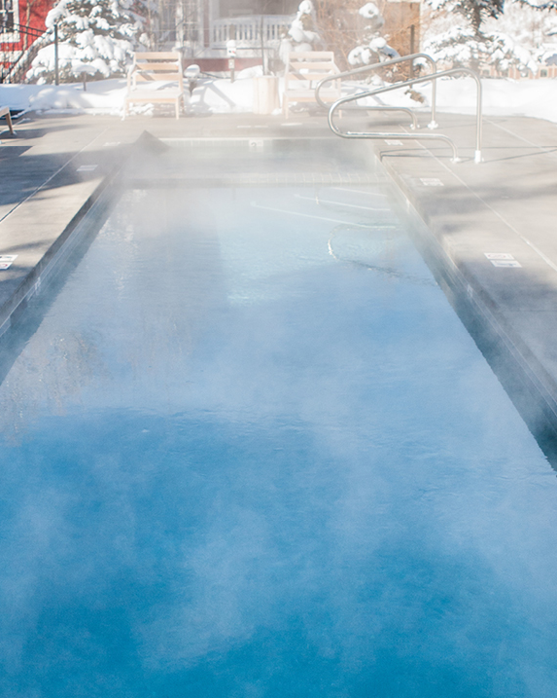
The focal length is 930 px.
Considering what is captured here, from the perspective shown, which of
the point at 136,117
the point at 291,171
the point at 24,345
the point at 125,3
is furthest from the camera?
the point at 125,3

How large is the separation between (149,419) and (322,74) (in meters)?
10.5

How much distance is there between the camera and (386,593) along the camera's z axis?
306cm

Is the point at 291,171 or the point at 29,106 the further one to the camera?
the point at 29,106

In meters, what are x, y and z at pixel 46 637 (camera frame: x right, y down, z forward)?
(-0.69, 0.84, 2.85)

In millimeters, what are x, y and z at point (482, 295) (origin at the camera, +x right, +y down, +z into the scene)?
(1092, -294, 5050)

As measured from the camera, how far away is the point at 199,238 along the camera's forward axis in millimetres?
7102

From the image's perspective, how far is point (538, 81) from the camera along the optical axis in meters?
16.2

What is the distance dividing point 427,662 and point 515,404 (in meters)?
1.71

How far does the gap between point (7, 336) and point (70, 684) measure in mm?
2509

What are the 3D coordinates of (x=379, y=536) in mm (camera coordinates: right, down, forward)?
(347, 641, 3348)

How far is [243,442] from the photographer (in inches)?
157

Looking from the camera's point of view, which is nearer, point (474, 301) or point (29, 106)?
point (474, 301)

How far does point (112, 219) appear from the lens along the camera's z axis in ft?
25.2

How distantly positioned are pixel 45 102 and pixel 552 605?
13257 mm

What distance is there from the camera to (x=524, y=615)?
2.95 meters

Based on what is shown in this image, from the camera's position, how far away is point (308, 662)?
2.78 meters

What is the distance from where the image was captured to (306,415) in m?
4.22

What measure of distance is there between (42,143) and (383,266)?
5.54 metres

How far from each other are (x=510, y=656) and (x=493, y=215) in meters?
4.36

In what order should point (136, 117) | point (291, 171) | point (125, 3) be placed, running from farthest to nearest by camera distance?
point (125, 3)
point (136, 117)
point (291, 171)

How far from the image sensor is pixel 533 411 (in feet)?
13.4
